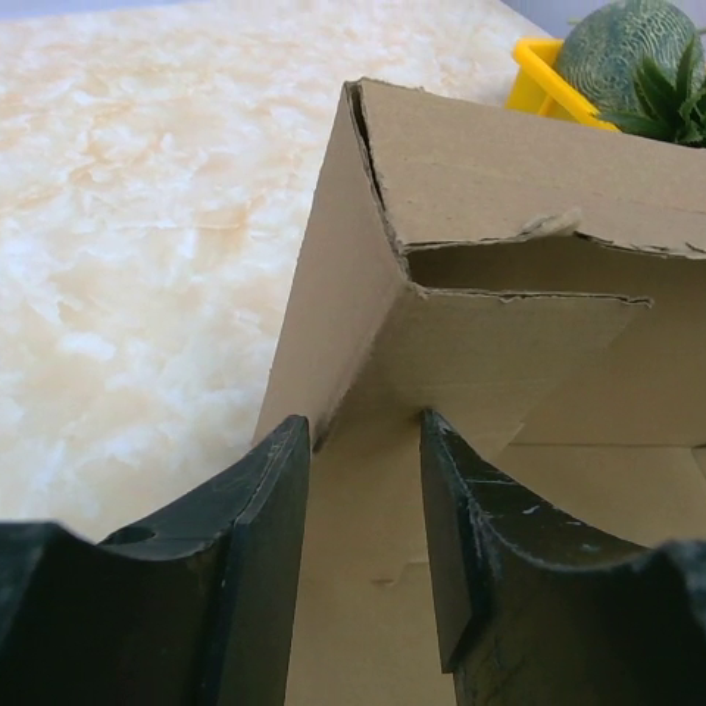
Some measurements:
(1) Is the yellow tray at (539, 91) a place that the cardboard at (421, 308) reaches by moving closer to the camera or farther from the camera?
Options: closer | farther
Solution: farther
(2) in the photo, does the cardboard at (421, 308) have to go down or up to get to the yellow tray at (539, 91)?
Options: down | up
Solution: up
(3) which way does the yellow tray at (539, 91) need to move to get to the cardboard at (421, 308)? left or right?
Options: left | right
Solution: left
